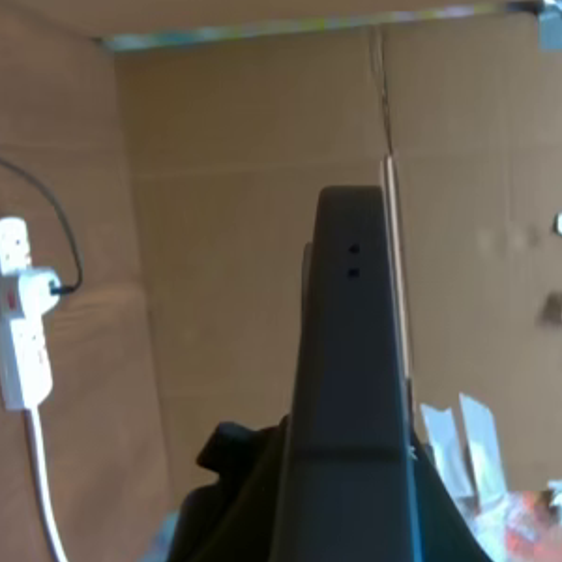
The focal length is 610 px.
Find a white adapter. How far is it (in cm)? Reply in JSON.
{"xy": [19, 285], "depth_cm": 62.0}
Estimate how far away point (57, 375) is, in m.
0.756
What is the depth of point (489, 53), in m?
0.972
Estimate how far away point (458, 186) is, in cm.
99.7
